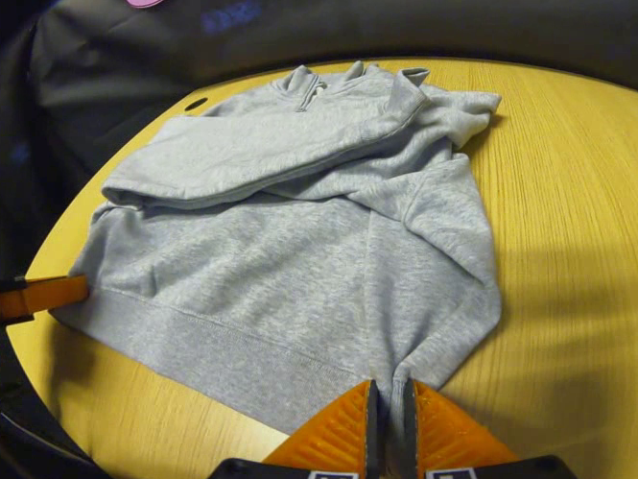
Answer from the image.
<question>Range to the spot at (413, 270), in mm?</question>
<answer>It's roughly 189 mm from the lens.</answer>
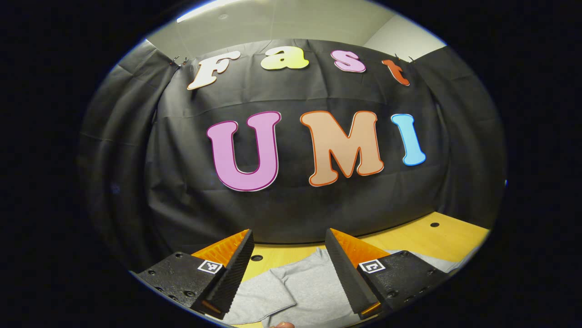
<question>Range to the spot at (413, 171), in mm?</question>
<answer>It's roughly 525 mm from the lens.</answer>
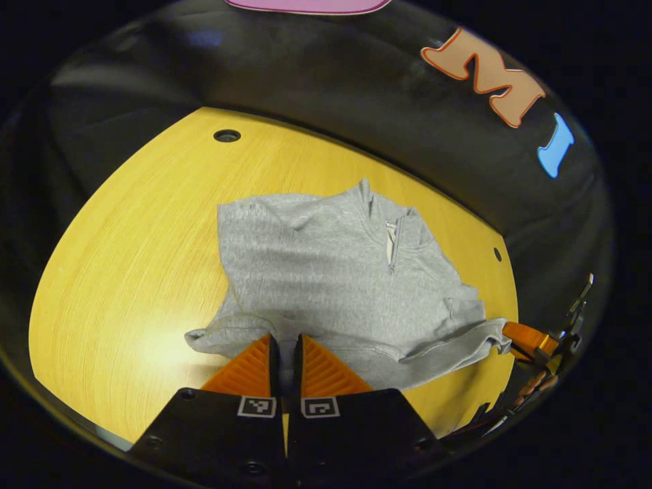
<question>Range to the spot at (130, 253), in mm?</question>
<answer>It's roughly 175 mm from the lens.</answer>
